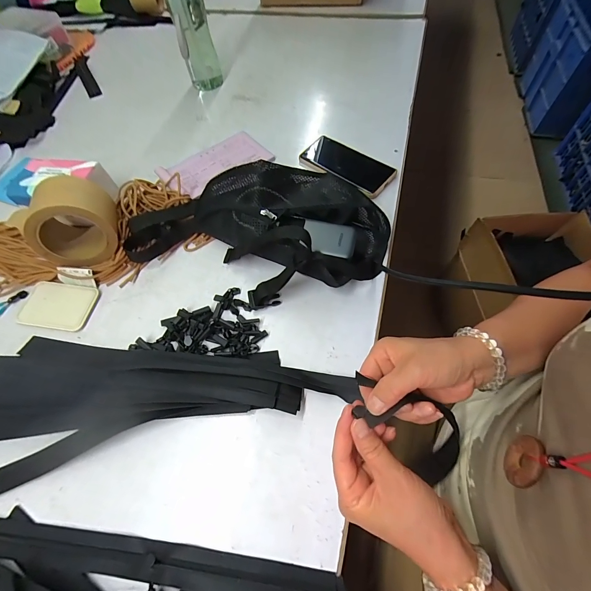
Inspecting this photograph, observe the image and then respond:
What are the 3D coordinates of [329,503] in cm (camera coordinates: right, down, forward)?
(3.5, 21.3, 30.9)

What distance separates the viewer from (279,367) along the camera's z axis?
368mm

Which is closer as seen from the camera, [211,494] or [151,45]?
[211,494]

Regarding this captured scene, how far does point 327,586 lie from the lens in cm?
27.6

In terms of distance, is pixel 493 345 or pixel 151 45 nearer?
pixel 493 345

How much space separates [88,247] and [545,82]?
219.6 centimetres

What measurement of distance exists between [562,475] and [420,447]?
19.1 cm

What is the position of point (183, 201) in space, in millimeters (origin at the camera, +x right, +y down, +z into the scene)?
(-179, -149, 482)

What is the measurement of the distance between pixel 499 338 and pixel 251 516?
12.28 inches

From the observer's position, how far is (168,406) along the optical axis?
0.338 metres

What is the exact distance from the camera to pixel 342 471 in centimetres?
26.2

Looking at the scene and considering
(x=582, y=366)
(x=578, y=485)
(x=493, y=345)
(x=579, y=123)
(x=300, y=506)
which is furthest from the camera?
(x=579, y=123)

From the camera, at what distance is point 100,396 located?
0.357 m

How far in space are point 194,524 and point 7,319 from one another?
385mm

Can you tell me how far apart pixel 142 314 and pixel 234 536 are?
0.956 ft

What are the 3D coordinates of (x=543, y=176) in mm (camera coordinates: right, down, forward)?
(1267, -605, 1540)

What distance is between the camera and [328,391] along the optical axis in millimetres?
353

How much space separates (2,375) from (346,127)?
4.219 feet

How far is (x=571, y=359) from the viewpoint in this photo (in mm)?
216

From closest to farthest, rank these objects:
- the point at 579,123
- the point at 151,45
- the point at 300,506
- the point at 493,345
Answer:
1. the point at 493,345
2. the point at 300,506
3. the point at 151,45
4. the point at 579,123

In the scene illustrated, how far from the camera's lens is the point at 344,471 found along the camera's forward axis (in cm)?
26.2

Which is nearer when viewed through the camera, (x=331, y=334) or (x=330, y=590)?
(x=330, y=590)

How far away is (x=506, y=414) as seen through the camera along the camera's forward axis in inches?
11.57
